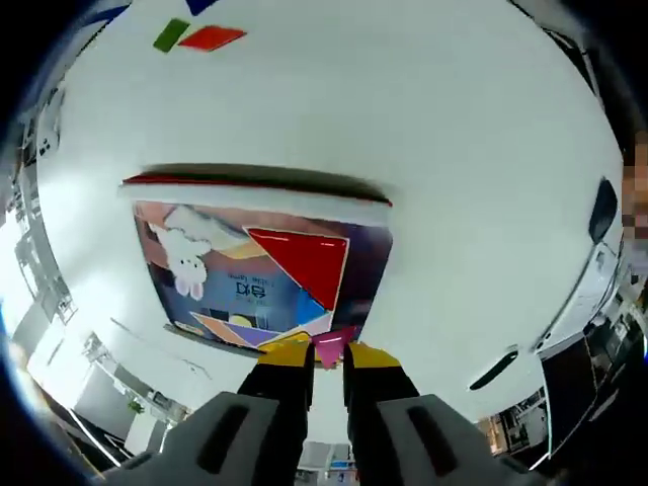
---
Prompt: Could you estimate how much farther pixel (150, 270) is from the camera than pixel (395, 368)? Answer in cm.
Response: That's about 6.4 cm.

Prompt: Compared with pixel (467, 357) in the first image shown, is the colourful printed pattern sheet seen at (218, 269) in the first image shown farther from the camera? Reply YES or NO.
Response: NO

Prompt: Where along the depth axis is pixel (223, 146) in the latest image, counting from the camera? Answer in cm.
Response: Pixel (223, 146) in the latest image sits about 11.9 cm away.

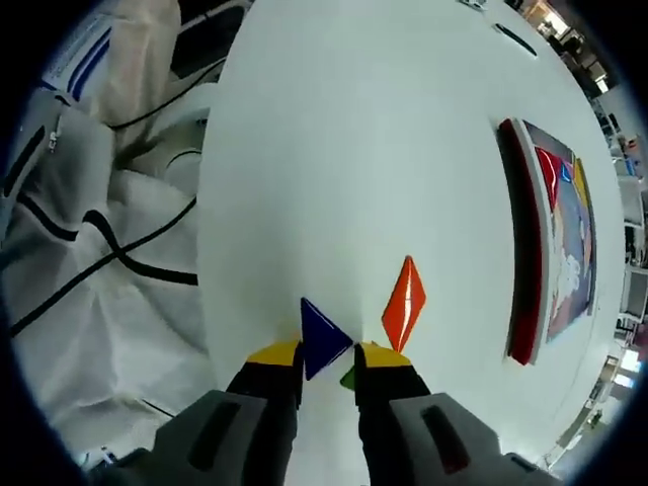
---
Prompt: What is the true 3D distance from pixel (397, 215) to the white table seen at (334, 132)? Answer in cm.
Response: approx 6.6 cm

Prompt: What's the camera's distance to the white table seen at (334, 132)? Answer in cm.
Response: It's roughly 12.3 cm from the lens.

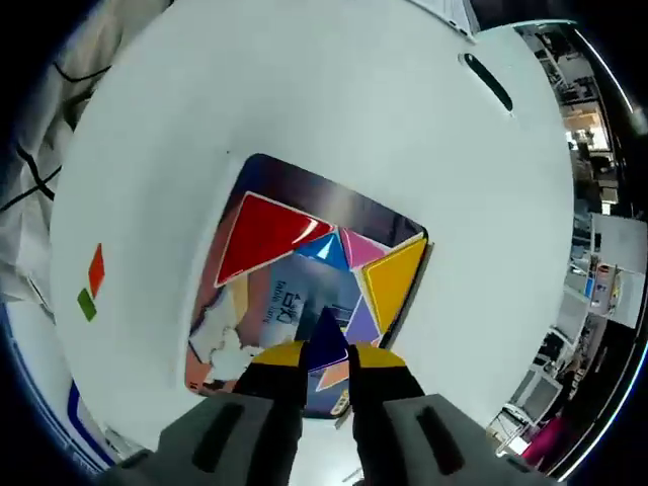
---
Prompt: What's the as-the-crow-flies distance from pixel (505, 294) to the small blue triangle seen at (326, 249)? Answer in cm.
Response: Roughly 28.7 cm.

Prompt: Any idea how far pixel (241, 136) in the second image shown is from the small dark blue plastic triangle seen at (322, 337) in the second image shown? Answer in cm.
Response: Straight line: 14.1 cm.

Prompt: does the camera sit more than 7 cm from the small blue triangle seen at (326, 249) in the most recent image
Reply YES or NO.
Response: YES

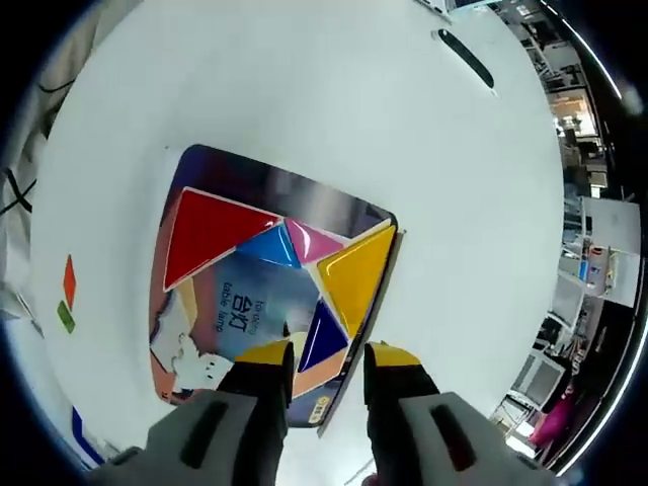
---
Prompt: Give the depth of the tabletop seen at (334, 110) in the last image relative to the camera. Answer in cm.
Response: That's 13.5 cm.

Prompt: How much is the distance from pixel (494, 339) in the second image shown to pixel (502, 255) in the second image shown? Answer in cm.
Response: Roughly 6.8 cm in a straight line.

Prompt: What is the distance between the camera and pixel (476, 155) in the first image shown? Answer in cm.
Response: It's roughly 11.2 cm from the lens.

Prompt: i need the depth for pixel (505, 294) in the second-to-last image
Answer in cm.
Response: Somewhere near 22.8 cm.

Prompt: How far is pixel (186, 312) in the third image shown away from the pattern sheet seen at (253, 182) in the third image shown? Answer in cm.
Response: I get 9.8 cm.

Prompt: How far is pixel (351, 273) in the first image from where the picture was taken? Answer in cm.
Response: Somewhere near 13.8 cm.

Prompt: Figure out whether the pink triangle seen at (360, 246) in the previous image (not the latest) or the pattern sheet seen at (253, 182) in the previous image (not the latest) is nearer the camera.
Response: That would be the pattern sheet.

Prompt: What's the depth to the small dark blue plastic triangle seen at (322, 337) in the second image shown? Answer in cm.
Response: 12.0 cm from the camera.

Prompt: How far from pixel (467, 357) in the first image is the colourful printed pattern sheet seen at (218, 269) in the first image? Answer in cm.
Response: It's about 31.3 cm.

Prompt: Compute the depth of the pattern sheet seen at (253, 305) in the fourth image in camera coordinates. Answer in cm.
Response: Somewhere near 11.9 cm.

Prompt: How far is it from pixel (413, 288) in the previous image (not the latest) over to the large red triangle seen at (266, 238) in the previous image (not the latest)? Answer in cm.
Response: They're about 11.6 cm apart.

